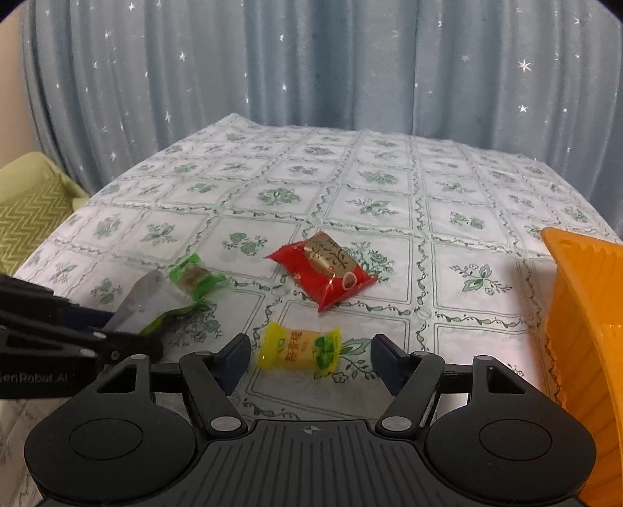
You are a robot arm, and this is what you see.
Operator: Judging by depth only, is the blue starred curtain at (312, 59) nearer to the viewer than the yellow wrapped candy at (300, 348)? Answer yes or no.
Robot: no
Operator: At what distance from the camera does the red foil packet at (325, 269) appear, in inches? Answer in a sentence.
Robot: From the viewpoint of this photo, the red foil packet at (325, 269) is 7.3 in away.
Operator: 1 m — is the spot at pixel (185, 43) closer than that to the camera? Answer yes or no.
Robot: yes
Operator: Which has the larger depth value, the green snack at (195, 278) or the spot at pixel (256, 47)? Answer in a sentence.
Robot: In terms of distance to the camera, between the green snack at (195, 278) and the spot at pixel (256, 47) the larger belongs to the spot at pixel (256, 47).
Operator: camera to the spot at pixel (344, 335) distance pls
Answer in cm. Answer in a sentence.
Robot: Measured from the camera, the spot at pixel (344, 335) is 17.6 cm away.
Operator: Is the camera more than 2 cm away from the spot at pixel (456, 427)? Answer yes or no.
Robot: yes
